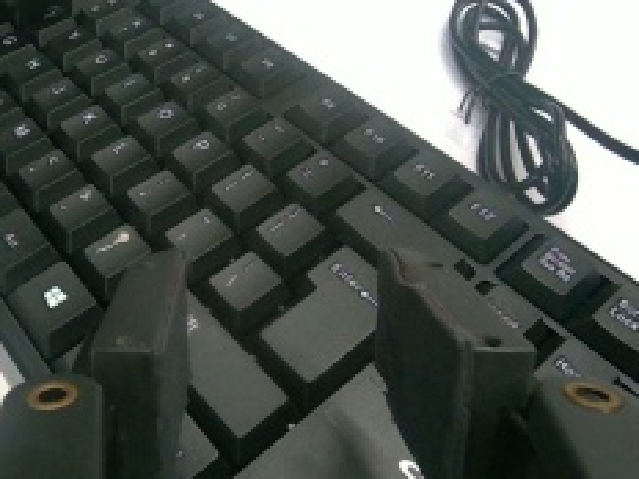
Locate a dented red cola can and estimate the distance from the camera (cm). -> I don't see any dented red cola can in this image.
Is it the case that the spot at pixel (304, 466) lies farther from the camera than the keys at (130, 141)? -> no
